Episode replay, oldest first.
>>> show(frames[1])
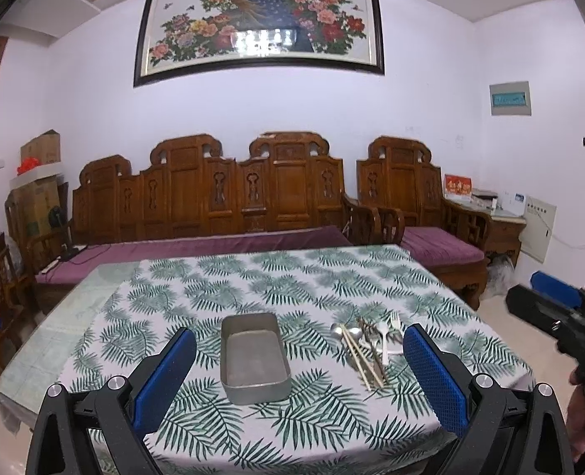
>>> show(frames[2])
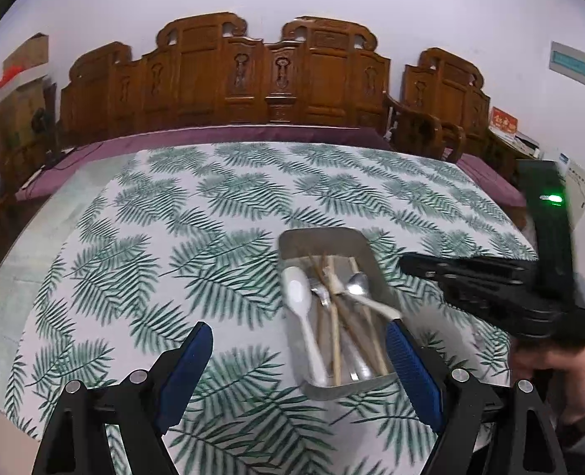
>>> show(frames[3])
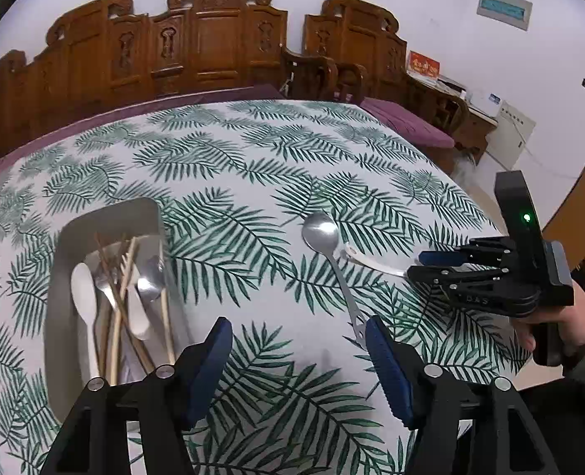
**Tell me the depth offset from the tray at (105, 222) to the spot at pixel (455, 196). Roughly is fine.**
0.2 metres

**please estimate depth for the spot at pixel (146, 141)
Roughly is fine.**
0.4 metres

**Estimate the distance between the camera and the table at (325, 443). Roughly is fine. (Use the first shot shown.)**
0.3 metres

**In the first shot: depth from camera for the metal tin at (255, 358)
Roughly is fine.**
0.5 metres

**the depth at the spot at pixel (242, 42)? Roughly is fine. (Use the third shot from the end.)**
1.4 metres

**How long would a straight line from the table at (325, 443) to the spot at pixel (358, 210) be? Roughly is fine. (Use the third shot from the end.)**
1.2 metres

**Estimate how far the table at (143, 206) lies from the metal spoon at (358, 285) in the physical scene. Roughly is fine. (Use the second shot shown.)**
0.4 metres

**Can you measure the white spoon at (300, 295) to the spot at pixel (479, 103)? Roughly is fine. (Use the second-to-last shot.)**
1.8 metres

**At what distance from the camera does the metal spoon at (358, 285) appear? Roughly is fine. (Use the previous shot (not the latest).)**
0.3 metres

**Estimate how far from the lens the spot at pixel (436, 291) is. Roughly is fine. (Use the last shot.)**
0.3 metres

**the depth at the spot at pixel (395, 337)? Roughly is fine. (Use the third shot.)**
0.2 metres

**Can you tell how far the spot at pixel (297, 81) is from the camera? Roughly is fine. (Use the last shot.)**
1.0 metres

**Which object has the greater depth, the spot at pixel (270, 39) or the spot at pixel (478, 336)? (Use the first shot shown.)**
the spot at pixel (270, 39)

